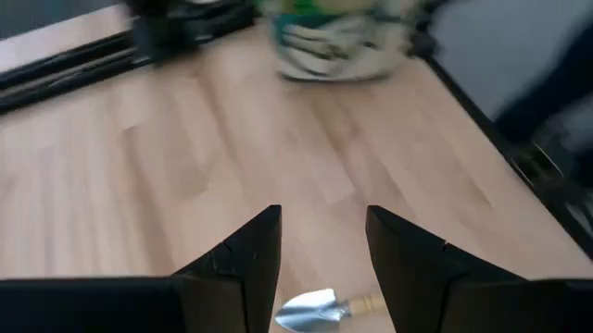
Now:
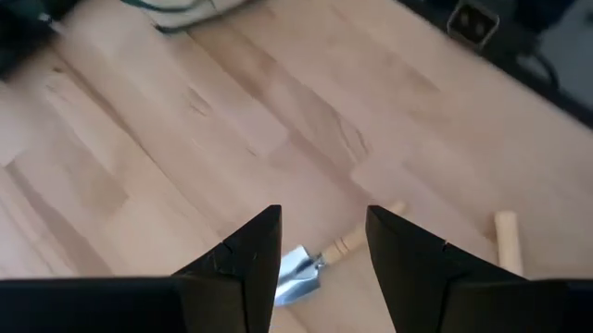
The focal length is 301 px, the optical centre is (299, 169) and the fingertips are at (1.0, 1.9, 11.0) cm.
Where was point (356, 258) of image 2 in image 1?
[378, 316]
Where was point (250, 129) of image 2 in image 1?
[324, 177]
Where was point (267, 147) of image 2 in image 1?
[332, 196]
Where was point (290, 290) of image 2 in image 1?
[309, 321]
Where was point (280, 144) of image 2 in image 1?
[344, 198]
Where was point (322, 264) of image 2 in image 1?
[347, 311]
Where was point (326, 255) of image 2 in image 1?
[353, 307]
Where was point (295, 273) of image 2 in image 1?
[318, 310]
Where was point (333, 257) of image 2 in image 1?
[358, 310]
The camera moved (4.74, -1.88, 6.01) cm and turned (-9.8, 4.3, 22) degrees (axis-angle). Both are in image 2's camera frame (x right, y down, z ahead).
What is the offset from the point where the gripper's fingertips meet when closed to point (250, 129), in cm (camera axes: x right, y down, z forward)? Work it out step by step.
Same point in image 1: (324, 177)
Lens distortion: small
With the camera's turn undone = (324, 177) rotated by (9.8, -4.3, -22) degrees = (293, 121)
Parallax in x = 293 − 250 = 43 px
Pixels from centre = 293 − 299 = -6 px
Depth = (focal length × move right − pixels from centre × move ahead) / parallax = (301 × 4.74 − (-6) × 6.01) / 43 = (1426.74 − (-36.06)) / 43 = 1462.8 / 43 = 34.0 cm
Right of the camera = (x − centre x) × depth / focal length = (250 − 299) × 34.0 / 301 = -5.5 cm
Down from the camera = (y − centre y) × depth / focal length = (129 − 169) × 34.0 / 301 = -4.5 cm
From the fingertips = (right, down, depth) − fingertips = (-5.5, -4.5, 34.0) − (1.0, 1.9, 11.0) = (-6.5, -6.4, 23.0) cm
Would closing now pinch that exact spot? no
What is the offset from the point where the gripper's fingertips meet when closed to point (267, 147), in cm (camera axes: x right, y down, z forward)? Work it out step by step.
Same point in image 1: (332, 196)
Lens distortion: small
With the camera's turn undone = (332, 196) rotated by (9.8, -4.3, -22) degrees = (308, 136)
Parallax in x = 308 − 267 = 41 px
Pixels from centre = 308 − 299 = 9 px
Depth = (focal length × move right − pixels from centre × move ahead) / parallax = (301 × 4.74 − 9 × 6.01) / 41 = (1426.74 − 54.09) / 41 = 1372.65 / 41 = 33.5 cm
Right of the camera = (x − centre x) × depth / focal length = (267 − 299) × 33.5 / 301 = -3.6 cm
Down from the camera = (y − centre y) × depth / focal length = (147 − 169) × 33.5 / 301 = -2.4 cm
From the fingertips = (right, down, depth) − fingertips = (-3.6, -2.4, 33.5) − (1.0, 1.9, 11.0) = (-4.6, -4.3, 22.5) cm
Would closing now pinch that exact spot? no
